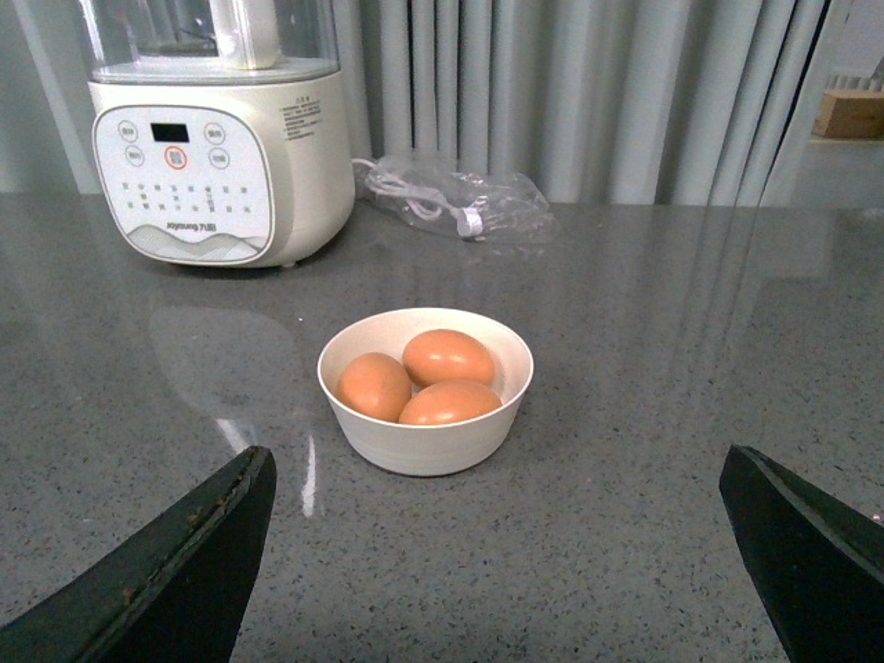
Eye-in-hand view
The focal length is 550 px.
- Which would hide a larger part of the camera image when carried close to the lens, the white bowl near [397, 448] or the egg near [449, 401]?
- the white bowl
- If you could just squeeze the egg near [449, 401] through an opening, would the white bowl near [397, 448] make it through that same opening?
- no
